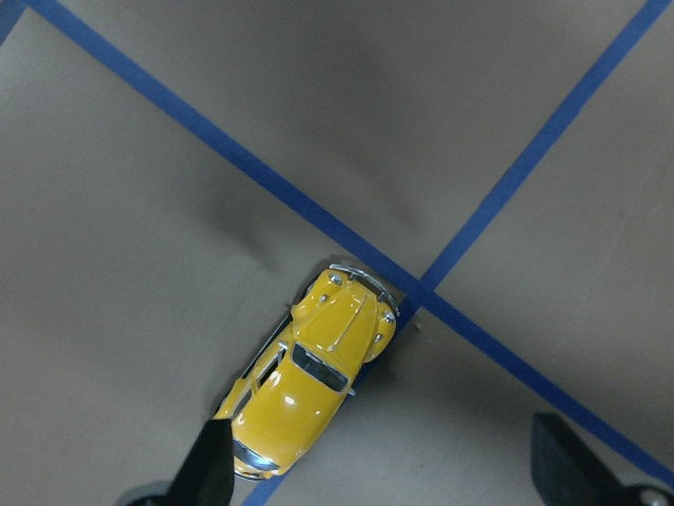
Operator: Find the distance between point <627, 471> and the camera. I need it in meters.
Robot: about 0.254 meters
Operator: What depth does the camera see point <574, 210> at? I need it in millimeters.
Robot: about 235 millimeters
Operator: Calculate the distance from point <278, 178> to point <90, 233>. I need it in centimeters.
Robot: about 9.4 centimeters
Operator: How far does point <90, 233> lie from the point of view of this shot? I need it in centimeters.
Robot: about 23.3 centimeters
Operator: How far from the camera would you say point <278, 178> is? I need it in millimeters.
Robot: about 231 millimeters
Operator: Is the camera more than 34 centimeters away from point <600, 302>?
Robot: no
